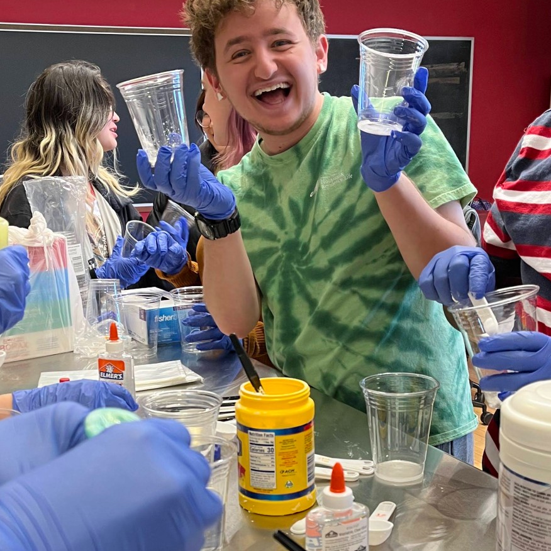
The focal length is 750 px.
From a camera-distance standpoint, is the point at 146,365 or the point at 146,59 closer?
the point at 146,365

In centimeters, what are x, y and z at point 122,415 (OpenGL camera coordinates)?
(-15, -13, -71)

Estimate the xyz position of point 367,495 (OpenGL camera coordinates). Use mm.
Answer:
(153, -368, -1261)

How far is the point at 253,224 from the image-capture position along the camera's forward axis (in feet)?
6.45

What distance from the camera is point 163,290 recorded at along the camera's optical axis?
2.59 metres

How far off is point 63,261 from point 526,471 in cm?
174

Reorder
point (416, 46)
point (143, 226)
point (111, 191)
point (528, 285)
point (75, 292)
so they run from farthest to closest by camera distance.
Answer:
1. point (111, 191)
2. point (143, 226)
3. point (75, 292)
4. point (416, 46)
5. point (528, 285)

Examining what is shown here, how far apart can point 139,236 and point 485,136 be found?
20.9 ft

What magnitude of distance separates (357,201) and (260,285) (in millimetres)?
348

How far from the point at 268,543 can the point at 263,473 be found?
0.34 feet

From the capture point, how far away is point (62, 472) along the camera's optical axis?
60 cm

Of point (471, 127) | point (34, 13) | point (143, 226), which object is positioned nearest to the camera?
point (143, 226)

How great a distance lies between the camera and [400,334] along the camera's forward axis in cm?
178

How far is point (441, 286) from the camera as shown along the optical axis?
142cm

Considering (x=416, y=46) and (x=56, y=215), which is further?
(x=56, y=215)

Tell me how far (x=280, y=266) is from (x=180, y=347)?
542mm

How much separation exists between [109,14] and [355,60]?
241 centimetres

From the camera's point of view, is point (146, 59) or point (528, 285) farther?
point (146, 59)

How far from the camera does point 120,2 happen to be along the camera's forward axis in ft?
21.1

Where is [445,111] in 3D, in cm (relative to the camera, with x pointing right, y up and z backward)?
(182, 176, -810)

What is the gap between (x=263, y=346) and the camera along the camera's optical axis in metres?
2.23

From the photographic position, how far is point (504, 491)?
0.85 meters

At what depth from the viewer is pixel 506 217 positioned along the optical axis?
1.55 metres
